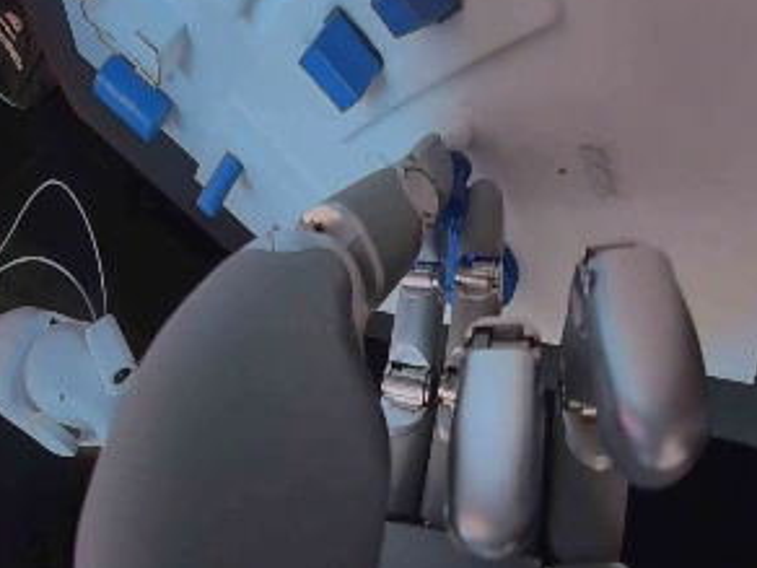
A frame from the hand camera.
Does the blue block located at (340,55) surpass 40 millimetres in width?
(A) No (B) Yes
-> A
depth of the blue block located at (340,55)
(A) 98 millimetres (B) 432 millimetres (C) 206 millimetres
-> A
